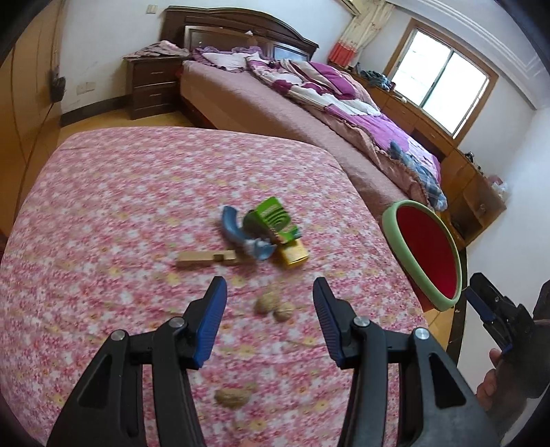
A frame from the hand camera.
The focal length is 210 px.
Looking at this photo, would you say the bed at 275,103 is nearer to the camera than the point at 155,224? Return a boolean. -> false
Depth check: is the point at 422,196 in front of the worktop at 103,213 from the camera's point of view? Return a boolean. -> false
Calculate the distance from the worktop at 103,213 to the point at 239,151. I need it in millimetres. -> 232 millimetres
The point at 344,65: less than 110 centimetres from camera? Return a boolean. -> false
